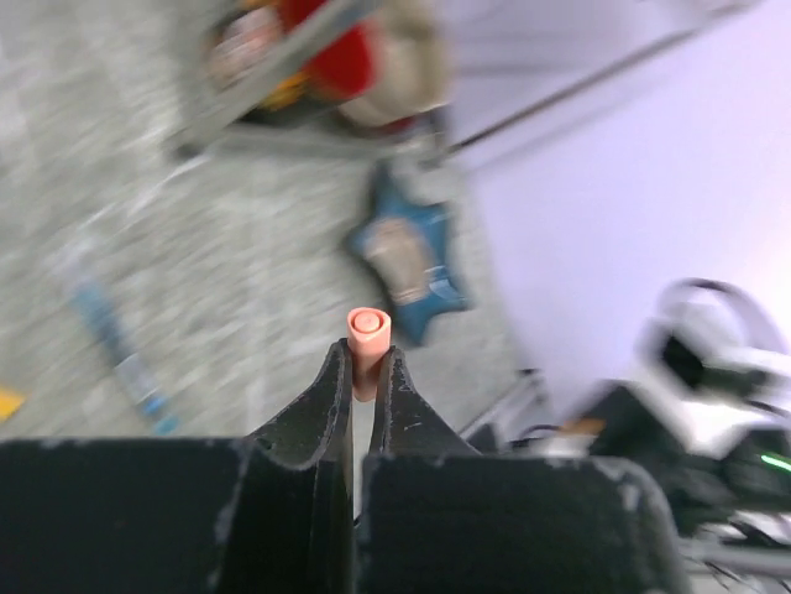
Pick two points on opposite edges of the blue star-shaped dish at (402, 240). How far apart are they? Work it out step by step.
True size ≈ 18.1 cm
Opposite edges: (370, 184), (448, 311)
Size in the image = √((448 - 370)² + (311 - 184)²) = 149 px
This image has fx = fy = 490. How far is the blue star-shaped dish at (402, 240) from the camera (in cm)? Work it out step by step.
Depth = focal length × true size / size in the image = 490 × 18.1 / 149 = 59.5 cm
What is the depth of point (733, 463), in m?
0.303
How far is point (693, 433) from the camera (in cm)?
27.1
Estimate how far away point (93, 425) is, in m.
0.310
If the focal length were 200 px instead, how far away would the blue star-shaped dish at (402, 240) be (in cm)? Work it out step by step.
Depth = focal length × true size / size in the image = 200 × 18.1 / 149 = 24.3 cm
